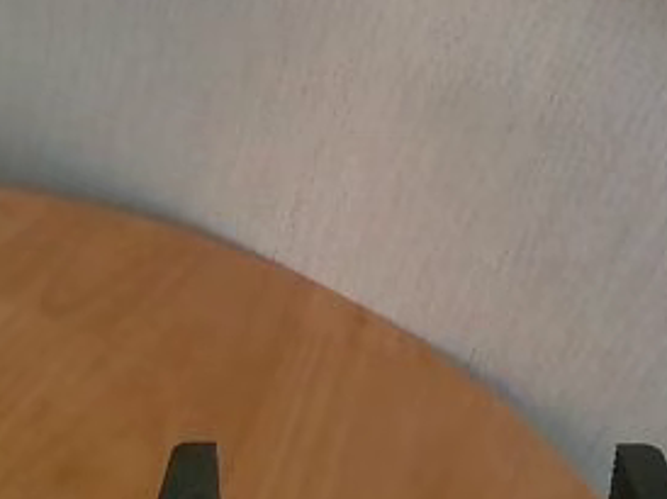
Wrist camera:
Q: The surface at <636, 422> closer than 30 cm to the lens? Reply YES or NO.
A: NO
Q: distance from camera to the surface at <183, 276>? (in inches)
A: 20.1 in
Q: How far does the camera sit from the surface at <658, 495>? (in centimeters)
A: 15.5 cm
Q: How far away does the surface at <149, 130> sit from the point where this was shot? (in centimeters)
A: 55.5 cm
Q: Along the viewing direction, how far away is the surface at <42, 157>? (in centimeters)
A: 59.8 cm
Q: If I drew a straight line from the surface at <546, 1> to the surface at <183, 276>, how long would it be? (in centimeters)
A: 23.1 cm
